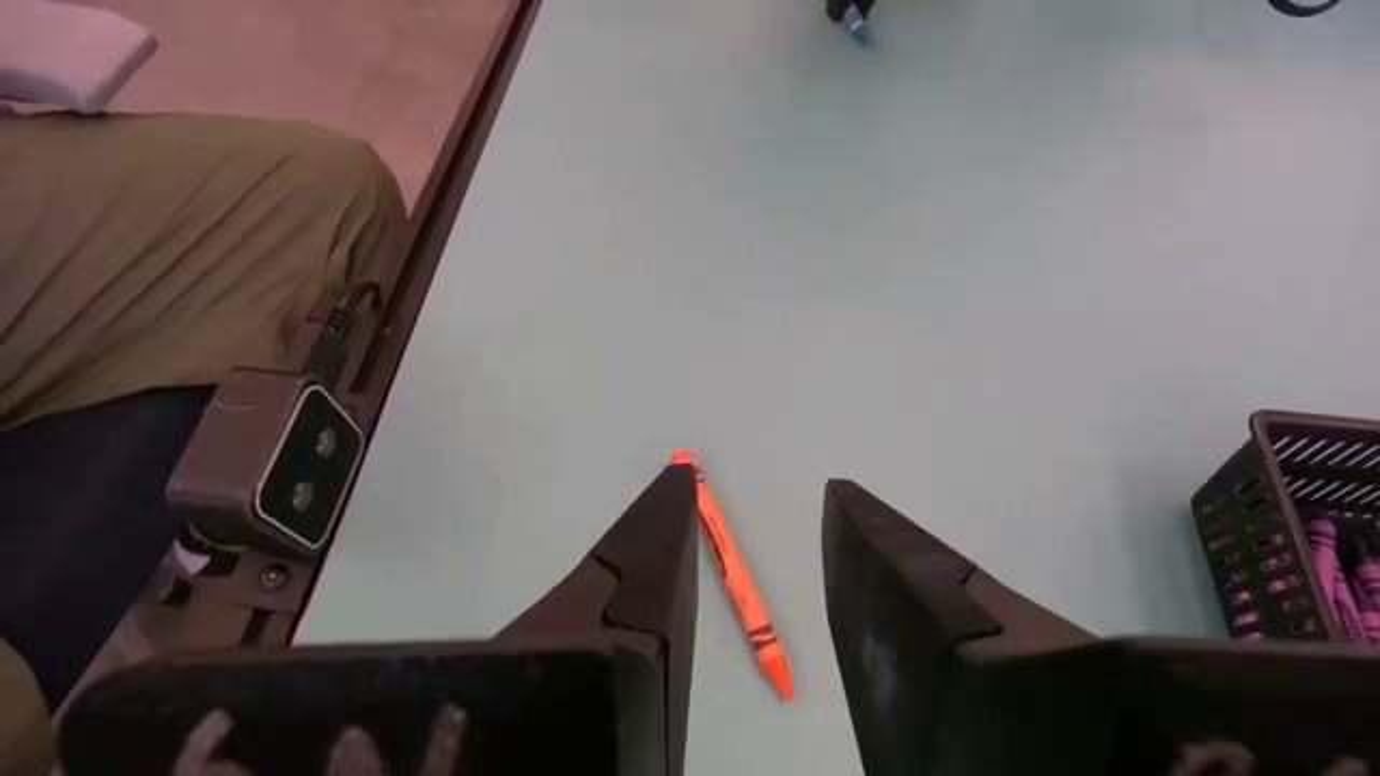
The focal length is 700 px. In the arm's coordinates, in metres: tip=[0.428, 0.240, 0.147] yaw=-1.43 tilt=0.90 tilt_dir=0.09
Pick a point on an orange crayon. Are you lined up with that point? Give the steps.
Orange crayon: at (734, 580)
Spot straight below the gripper: (703, 665)
Error right in the image ≈ 0.010 m
Error up in the image ≈ 0.026 m
Image right, in the arm's axes = (cos(yaw), sin(yaw)) = (cos(-1.43), sin(-1.43)) = (0.140, -0.990)
Image up, in the arm's axes = (-sin(yaw), cos(yaw)) = (0.990, 0.140)
Move = error right * image right + error up * image up = 0.010 * (0.140, -0.990) + 0.026 * (0.990, 0.140) = (0.027, -0.006) m
New position = tip + move = (0.428, 0.240) + (0.027, -0.006) = (0.455, 0.234) m
Length of the move = sqrt(0.027^2 + (-0.006)^2) = 0.028 m
Lined up (within 0.02 m)? 0.028 >= 0.02, so no
